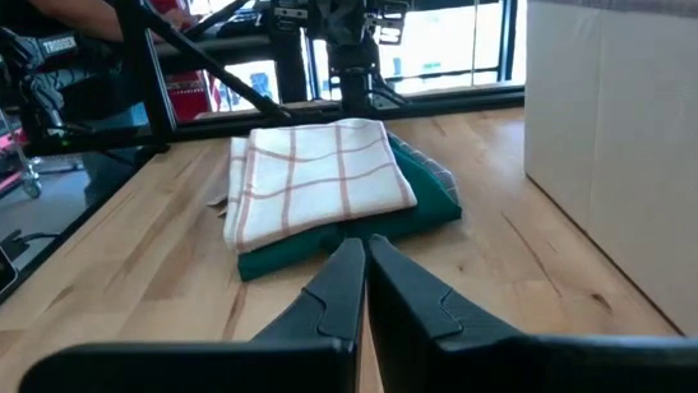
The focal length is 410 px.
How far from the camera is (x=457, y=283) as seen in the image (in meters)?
0.350

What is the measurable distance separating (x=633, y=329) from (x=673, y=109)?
0.150 m

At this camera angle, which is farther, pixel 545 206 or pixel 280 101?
pixel 280 101

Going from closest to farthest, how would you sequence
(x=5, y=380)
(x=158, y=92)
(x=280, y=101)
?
(x=5, y=380)
(x=158, y=92)
(x=280, y=101)

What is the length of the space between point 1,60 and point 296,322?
2.865 feet

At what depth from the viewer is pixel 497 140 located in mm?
616

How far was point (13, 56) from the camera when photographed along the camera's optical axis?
2.216ft

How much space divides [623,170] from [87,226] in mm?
563

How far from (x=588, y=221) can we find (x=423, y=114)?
1.381 ft

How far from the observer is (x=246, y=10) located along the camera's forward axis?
3.555 ft

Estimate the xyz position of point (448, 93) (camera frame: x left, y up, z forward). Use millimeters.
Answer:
(-190, 198, 799)

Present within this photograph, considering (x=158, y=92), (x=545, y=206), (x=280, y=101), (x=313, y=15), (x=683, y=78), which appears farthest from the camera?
(x=280, y=101)

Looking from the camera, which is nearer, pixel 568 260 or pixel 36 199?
pixel 568 260

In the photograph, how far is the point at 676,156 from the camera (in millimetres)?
263

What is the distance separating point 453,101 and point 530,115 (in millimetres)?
304

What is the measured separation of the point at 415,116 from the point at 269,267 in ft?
1.552

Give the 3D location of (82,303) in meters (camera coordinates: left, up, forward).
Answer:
(0.244, -0.098, 0.365)

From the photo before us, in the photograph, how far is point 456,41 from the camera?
3.221 metres

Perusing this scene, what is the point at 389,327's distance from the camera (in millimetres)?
81

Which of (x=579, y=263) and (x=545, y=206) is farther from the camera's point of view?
(x=545, y=206)

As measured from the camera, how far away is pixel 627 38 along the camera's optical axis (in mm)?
283

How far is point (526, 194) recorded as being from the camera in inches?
18.58

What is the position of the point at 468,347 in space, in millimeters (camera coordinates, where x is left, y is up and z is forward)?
(-16, -20, 56)
